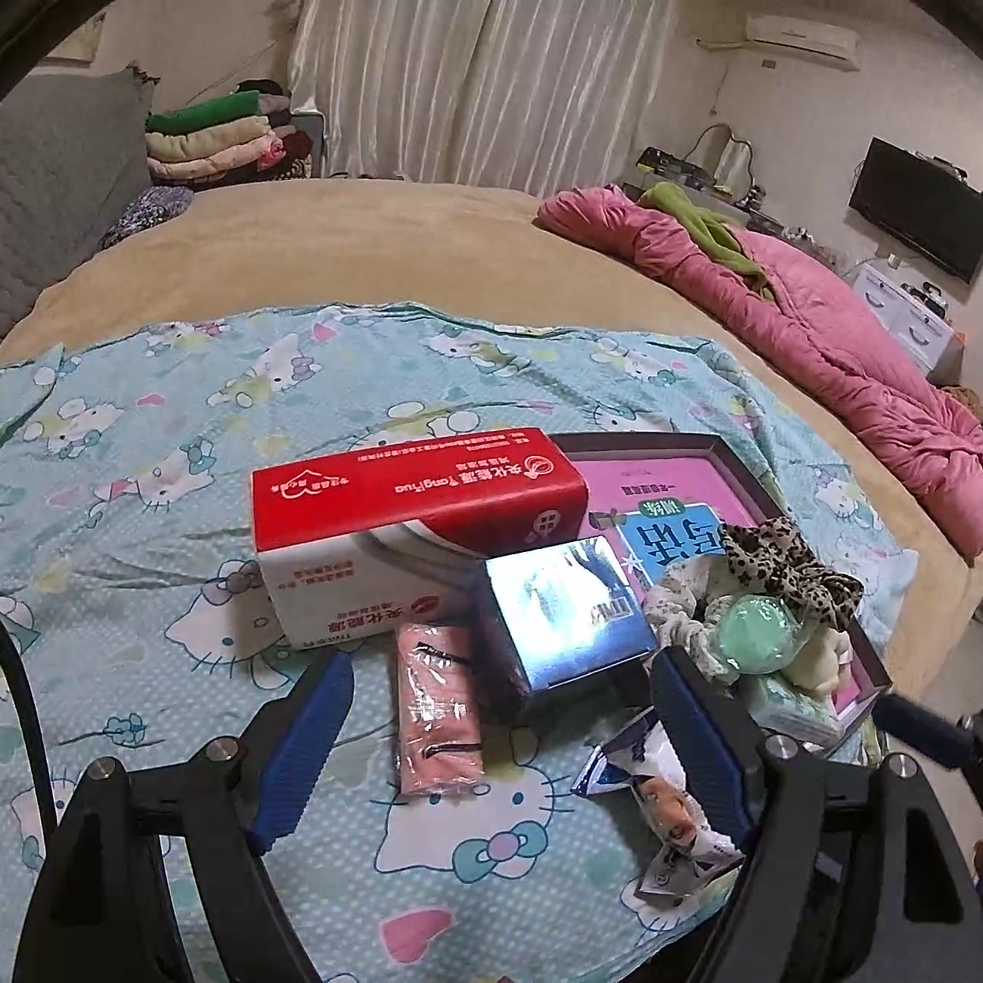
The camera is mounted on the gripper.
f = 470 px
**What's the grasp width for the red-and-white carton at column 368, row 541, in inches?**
4.0 inches

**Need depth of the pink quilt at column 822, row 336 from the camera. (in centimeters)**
73.5 centimeters

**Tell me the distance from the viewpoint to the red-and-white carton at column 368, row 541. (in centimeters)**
20.8 centimeters

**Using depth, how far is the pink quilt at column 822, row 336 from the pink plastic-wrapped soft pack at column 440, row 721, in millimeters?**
992 millimeters

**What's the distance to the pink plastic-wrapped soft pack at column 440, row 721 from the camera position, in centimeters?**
21.9 centimeters

